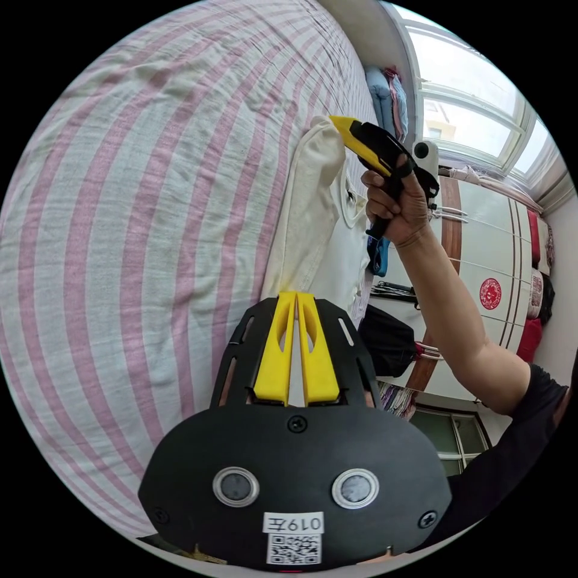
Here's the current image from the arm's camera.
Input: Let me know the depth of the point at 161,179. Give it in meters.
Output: 0.07 m
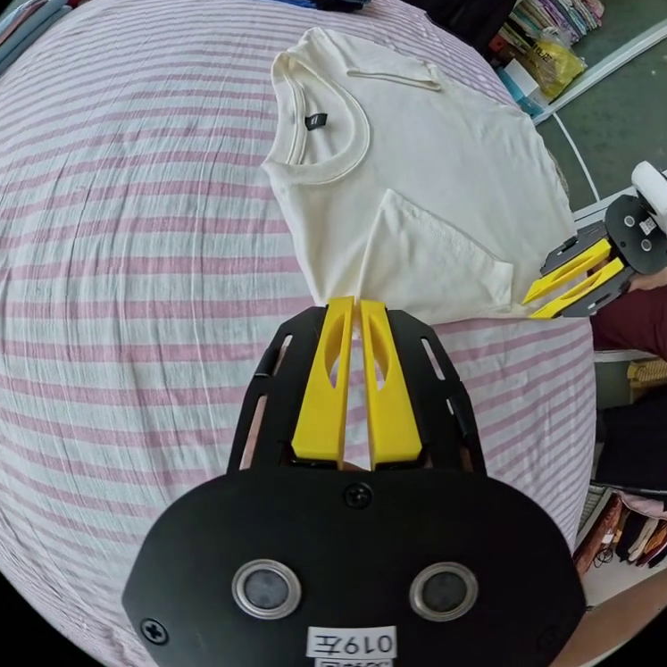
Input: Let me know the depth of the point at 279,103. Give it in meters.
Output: 0.21 m
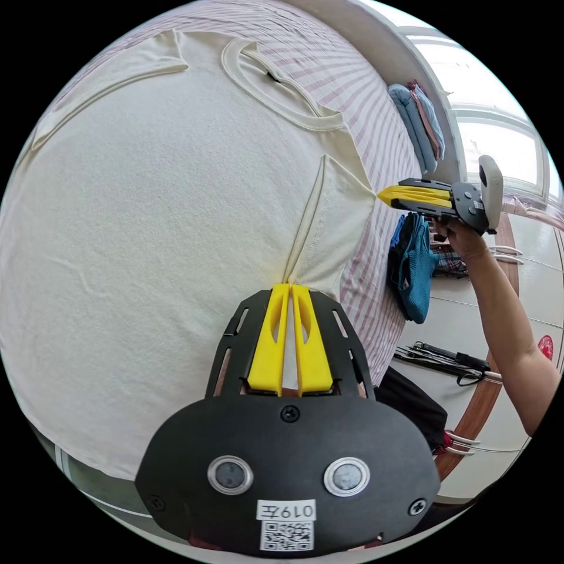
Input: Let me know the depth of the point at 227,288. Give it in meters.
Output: 0.15 m
